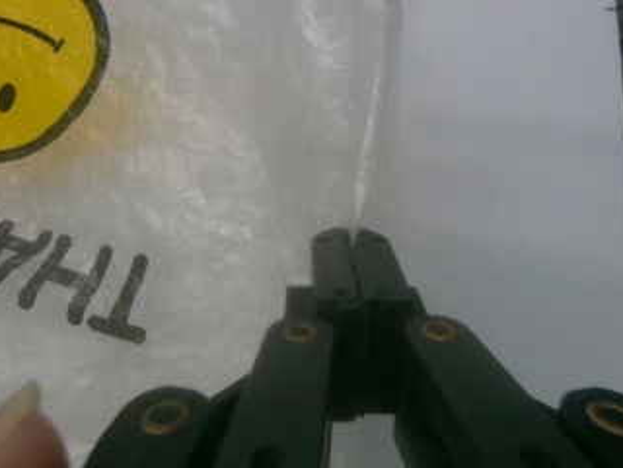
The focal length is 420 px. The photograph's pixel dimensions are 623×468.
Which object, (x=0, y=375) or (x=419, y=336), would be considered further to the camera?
(x=0, y=375)

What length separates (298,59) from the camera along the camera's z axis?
7.24 inches

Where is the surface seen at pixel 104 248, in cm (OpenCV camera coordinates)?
(-8.1, 0.6, 16.5)

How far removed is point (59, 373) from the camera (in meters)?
0.144

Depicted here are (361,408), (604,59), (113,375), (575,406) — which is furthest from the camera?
(604,59)

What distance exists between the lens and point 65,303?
0.513ft

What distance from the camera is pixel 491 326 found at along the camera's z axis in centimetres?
13.2

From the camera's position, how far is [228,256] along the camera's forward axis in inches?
6.25

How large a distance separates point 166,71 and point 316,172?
0.088m

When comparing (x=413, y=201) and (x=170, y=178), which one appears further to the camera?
(x=170, y=178)

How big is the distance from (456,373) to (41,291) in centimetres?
15.9

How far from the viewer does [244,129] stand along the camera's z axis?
17.8 cm

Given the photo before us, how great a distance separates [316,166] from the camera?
0.545 ft

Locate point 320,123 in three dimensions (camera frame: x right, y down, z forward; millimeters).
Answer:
(4, -45, 172)

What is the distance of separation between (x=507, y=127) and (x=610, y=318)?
0.246ft

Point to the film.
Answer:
(189,195)

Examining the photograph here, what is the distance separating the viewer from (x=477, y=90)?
0.552 feet

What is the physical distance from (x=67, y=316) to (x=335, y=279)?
11.7cm
